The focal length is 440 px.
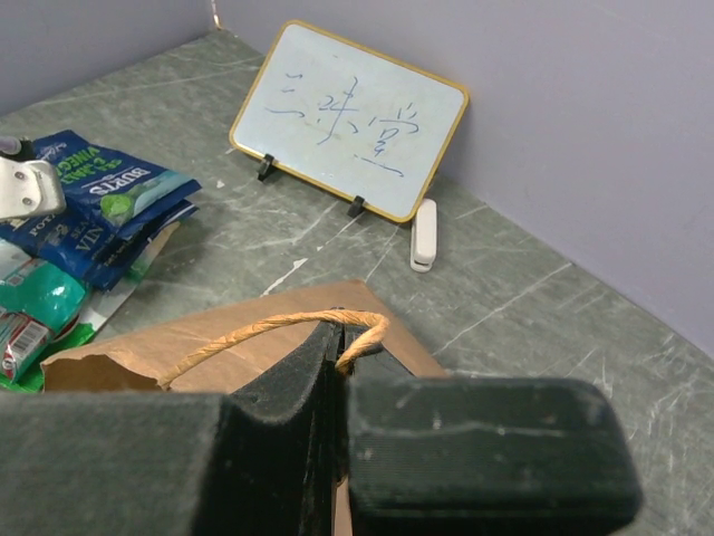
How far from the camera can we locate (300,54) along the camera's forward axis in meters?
0.642

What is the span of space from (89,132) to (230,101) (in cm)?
22.0

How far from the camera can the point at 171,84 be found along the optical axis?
74.5 cm

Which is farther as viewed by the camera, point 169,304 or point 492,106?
point 492,106

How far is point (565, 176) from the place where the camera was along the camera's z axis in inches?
22.98

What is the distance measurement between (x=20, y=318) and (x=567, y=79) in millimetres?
658

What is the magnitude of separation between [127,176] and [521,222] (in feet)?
1.792

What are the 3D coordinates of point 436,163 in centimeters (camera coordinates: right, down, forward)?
(10.0, -14.1, 61.1)

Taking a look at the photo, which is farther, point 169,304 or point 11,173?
point 169,304

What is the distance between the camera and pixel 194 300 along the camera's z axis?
0.530 meters

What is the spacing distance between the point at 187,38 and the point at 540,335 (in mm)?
835

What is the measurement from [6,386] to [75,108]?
0.452 meters

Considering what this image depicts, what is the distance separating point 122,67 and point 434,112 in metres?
0.579

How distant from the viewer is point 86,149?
1.772 feet

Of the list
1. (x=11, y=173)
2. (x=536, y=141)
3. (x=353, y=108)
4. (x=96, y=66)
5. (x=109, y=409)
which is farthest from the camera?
(x=96, y=66)

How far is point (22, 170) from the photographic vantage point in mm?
332

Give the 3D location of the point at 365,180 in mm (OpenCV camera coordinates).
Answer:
(0, -119, 618)

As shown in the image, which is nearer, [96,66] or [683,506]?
[683,506]

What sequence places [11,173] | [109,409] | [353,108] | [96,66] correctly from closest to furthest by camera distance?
[109,409], [11,173], [353,108], [96,66]

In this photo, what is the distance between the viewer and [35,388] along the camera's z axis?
444mm

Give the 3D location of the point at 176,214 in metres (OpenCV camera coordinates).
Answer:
(-0.225, -0.060, 0.522)

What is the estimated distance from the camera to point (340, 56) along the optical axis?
63.5cm

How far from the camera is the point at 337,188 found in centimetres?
62.2
